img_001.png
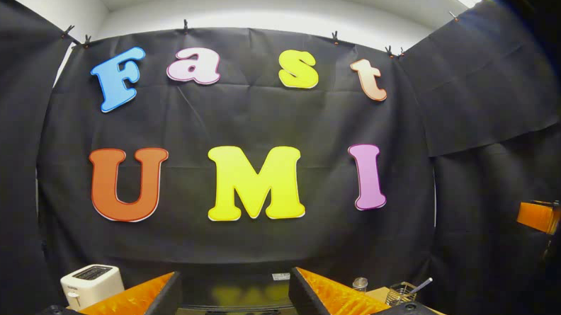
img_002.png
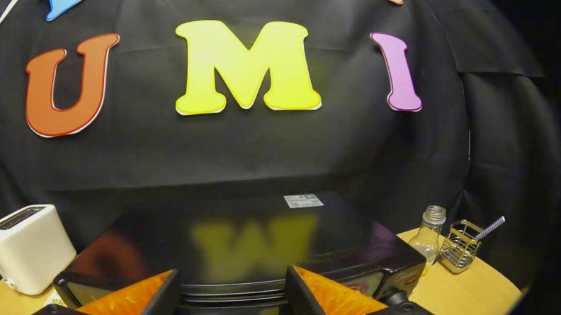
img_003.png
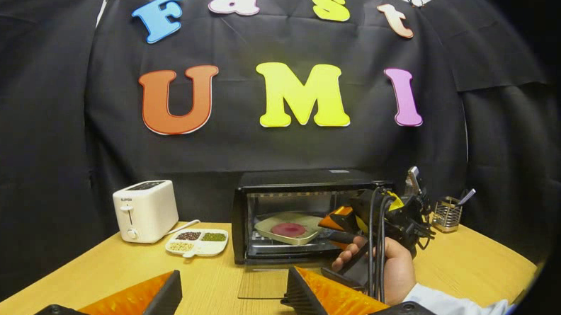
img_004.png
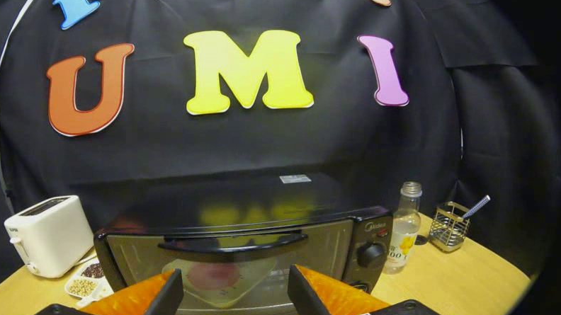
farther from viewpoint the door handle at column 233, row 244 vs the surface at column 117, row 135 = surface at column 117, row 135
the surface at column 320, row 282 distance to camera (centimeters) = 11.5
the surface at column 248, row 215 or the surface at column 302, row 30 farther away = surface at column 302, row 30
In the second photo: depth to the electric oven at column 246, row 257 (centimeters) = 16.5
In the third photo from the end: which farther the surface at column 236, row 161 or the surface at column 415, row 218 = surface at column 415, row 218
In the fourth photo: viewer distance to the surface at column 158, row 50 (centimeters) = 48.6
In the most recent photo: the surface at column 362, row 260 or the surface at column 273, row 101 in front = surface at column 362, row 260
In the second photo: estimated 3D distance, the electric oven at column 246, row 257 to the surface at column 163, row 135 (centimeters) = 36.7
